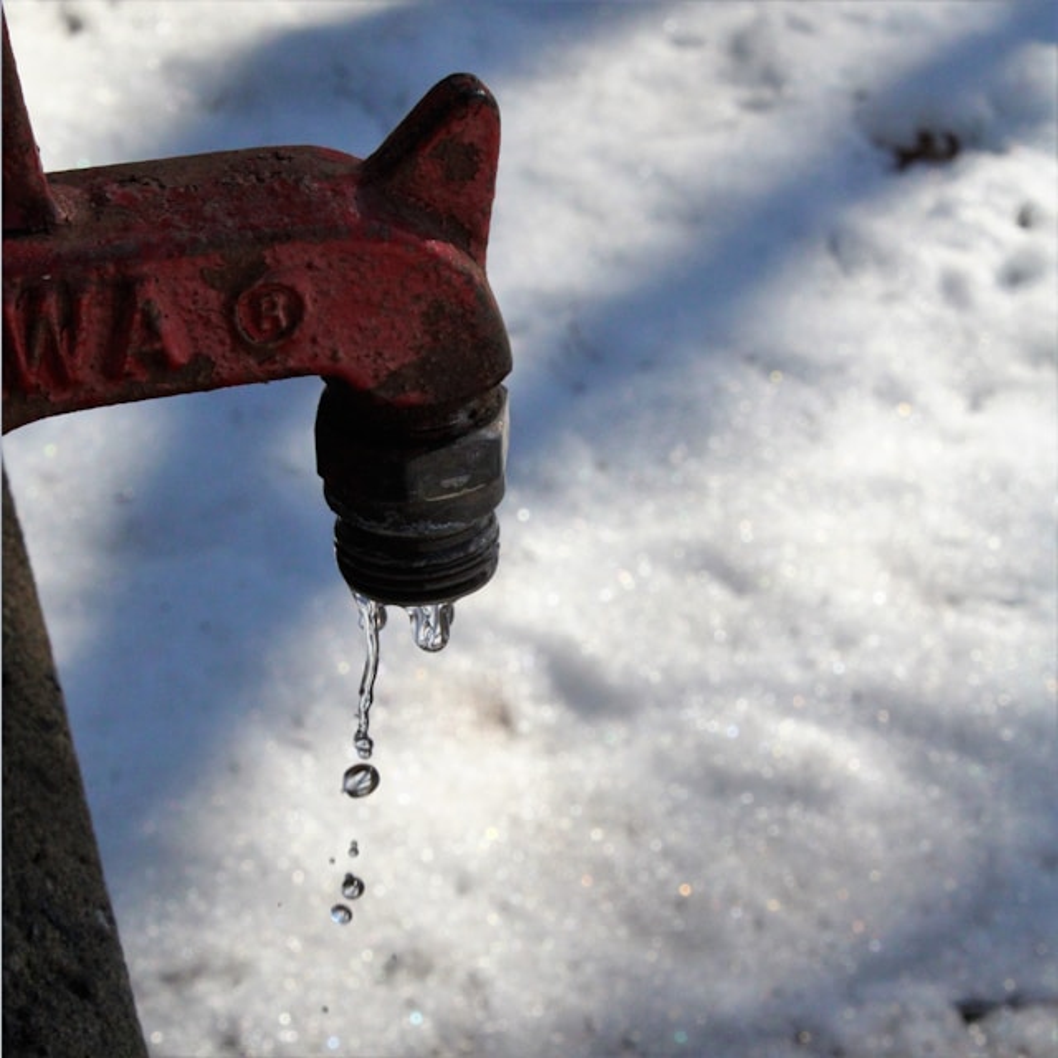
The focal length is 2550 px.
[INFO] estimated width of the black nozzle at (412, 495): 3.4 centimeters
